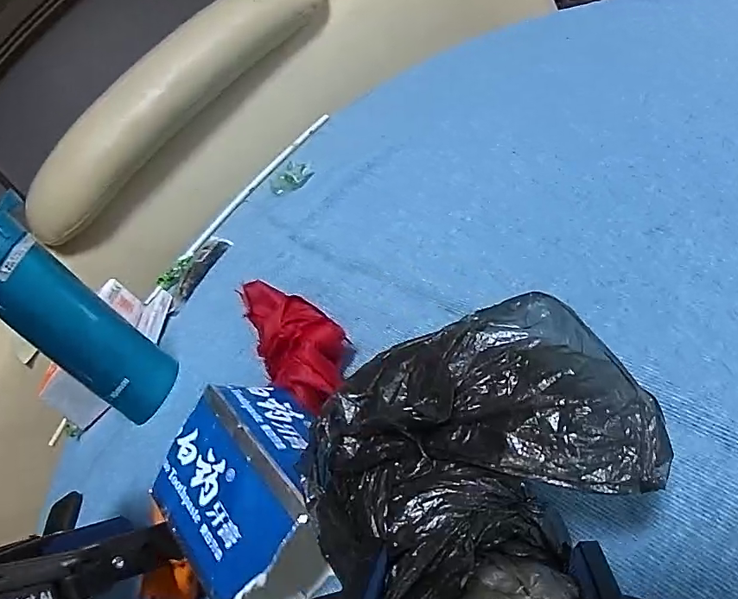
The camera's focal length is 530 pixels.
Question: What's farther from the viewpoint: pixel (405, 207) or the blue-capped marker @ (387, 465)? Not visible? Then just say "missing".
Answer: missing

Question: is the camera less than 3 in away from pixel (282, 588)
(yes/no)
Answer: no

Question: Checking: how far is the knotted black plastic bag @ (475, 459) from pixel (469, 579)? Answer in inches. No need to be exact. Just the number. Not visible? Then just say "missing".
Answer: 1

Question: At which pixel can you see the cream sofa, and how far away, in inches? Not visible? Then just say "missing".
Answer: (259, 62), 27 in

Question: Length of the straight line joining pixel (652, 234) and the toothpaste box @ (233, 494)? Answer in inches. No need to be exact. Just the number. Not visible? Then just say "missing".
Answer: 8

